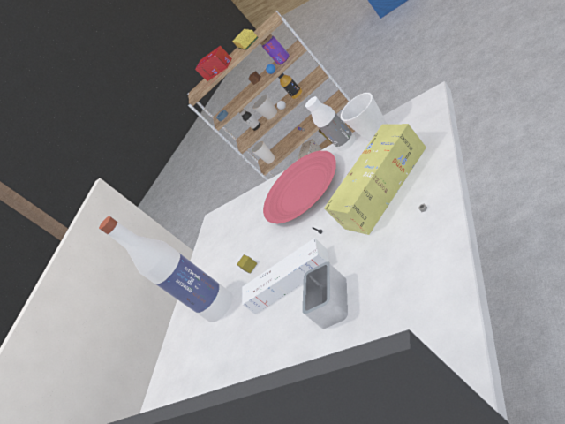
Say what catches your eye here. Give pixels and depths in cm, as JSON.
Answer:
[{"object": "cup", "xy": [365, 118], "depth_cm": 108.0}, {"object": "bottle", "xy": [172, 272], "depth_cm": 102.2}, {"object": "plate", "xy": [299, 186], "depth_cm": 120.9}]

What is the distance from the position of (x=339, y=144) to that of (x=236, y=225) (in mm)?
330

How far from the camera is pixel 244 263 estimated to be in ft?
3.654

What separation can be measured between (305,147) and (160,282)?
5.443ft

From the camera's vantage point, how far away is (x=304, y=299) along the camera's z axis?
871 millimetres

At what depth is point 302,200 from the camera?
1162 mm

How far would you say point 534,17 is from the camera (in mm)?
2426

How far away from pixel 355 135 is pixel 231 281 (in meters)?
0.425

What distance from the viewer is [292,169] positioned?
125.9 centimetres

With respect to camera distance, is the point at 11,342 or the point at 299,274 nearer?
the point at 299,274

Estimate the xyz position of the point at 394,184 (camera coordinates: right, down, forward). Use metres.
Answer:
(0.202, -0.050, 0.957)

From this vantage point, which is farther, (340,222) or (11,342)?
(11,342)

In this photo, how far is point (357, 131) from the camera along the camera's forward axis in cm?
111.3

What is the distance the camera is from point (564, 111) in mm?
1931

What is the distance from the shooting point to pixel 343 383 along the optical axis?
20.62 inches

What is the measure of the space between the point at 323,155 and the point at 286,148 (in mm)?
1331

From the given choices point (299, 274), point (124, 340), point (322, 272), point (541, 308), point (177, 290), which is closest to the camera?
point (322, 272)

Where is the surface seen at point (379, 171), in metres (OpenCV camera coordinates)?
(0.171, -0.071, 0.934)
